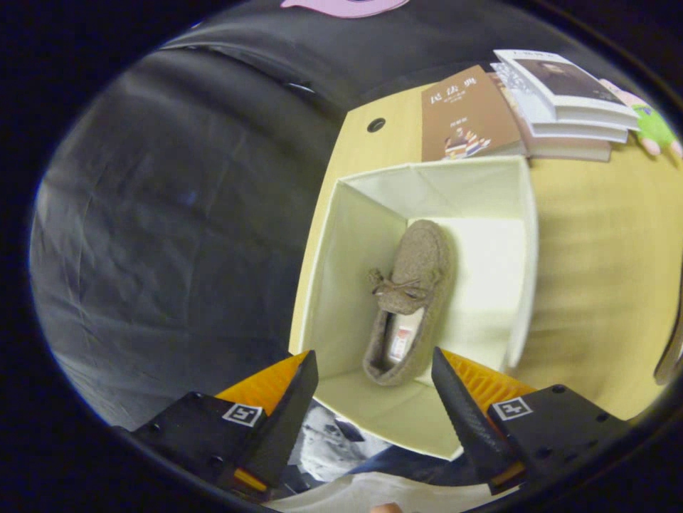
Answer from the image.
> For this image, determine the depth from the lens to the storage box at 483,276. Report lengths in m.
about 0.244 metres
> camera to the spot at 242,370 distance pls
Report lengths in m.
about 0.605 metres
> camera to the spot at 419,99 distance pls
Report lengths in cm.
about 44.7 centimetres
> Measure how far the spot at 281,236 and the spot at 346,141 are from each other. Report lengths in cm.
about 37.2 centimetres
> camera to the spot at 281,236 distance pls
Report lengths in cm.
about 70.1 centimetres
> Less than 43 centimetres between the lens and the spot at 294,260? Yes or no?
no
